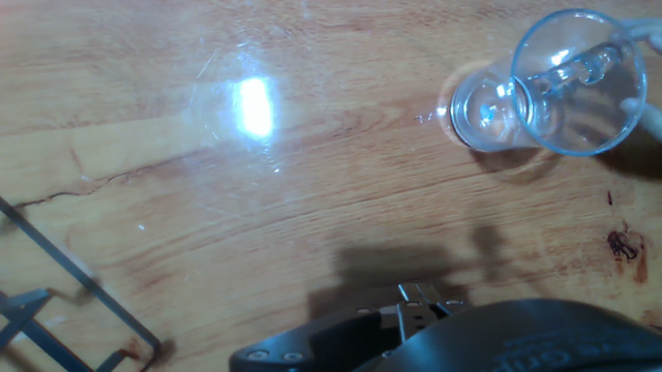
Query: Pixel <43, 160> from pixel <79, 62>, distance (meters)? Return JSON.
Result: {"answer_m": 0.086}
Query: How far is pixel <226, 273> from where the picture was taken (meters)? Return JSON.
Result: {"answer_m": 0.403}
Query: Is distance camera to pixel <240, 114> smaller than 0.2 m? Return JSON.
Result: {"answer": false}
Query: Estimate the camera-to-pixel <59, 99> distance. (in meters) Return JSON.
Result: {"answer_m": 0.385}
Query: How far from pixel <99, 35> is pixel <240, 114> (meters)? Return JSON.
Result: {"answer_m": 0.129}
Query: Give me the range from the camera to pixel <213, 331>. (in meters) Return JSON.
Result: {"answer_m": 0.404}
